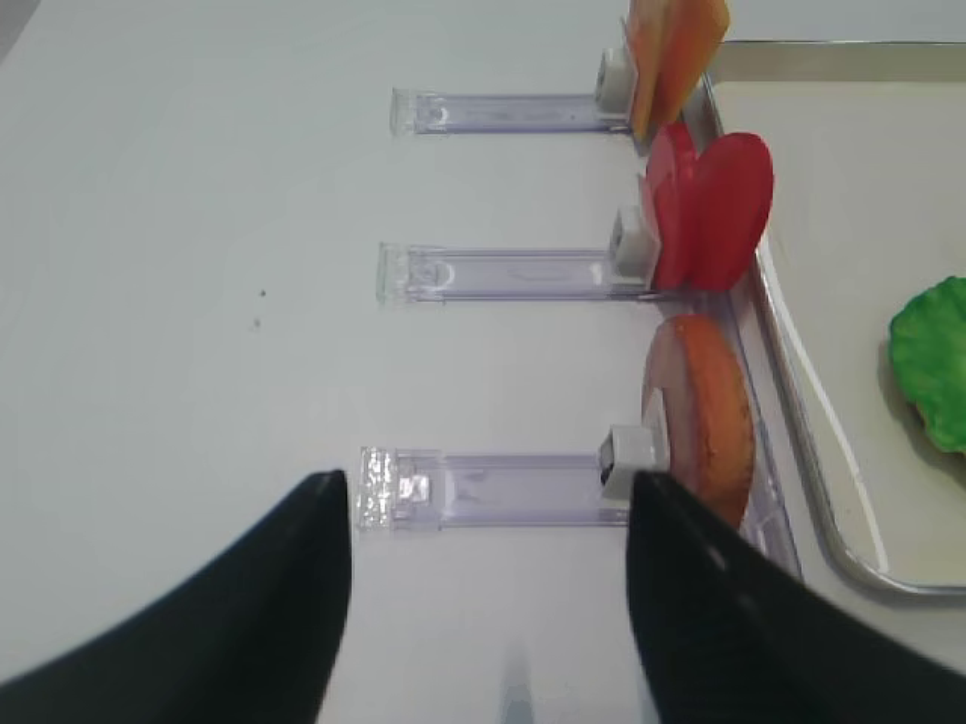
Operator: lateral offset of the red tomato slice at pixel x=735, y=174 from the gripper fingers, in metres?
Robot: The horizontal offset in the image from the tool tip to the red tomato slice at pixel x=735, y=174 is 0.114 metres right.
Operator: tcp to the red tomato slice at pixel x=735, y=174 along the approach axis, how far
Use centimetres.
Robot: The axial distance from the jaws to the red tomato slice at pixel x=735, y=174 is 23.2 centimetres.
